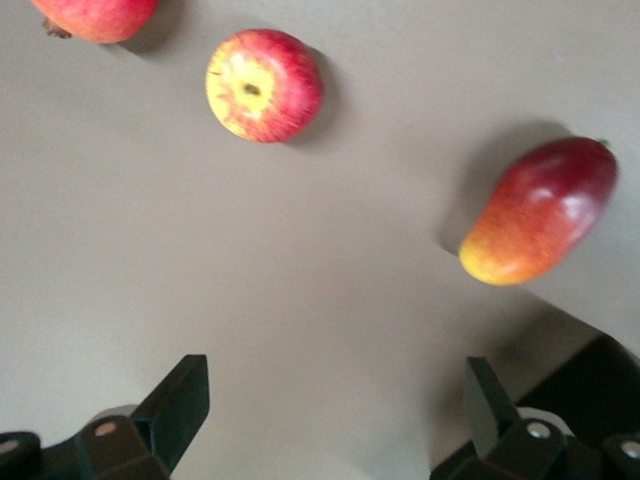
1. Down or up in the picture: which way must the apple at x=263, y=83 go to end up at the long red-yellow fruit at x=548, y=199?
down
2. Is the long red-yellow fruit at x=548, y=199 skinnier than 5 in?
yes
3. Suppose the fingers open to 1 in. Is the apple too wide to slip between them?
yes
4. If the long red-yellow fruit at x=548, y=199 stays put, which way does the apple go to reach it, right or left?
right
